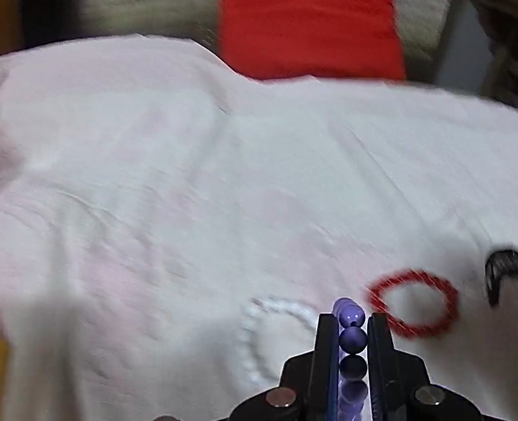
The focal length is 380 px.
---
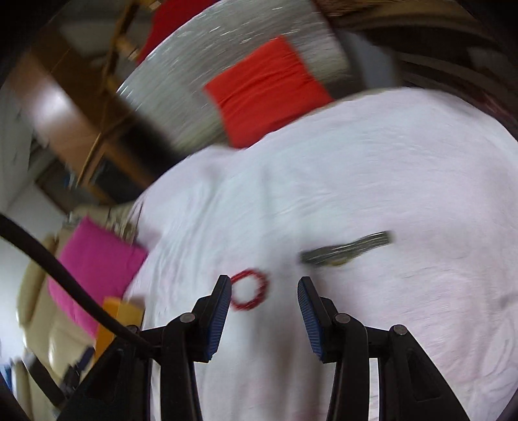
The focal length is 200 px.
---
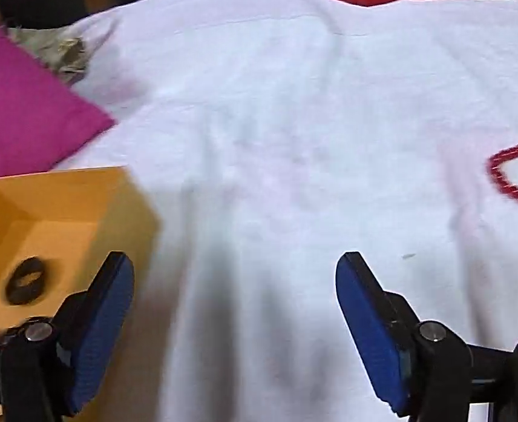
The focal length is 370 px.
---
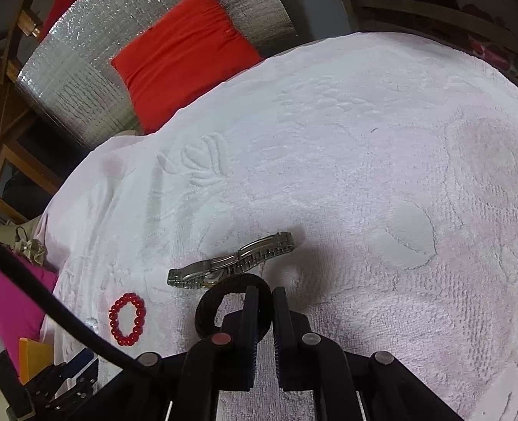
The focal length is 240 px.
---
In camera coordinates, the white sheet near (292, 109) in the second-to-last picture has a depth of 36.3 cm.
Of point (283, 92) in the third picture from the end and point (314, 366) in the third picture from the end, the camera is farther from point (283, 92) in the third picture from the end.
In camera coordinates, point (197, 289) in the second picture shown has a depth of 31.2 cm.
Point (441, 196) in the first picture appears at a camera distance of 33.6 cm.
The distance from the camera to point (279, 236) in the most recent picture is 15.9 cm.
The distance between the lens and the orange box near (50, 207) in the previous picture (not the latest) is 29.8 cm.
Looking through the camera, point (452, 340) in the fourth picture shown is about 8.3 cm away.
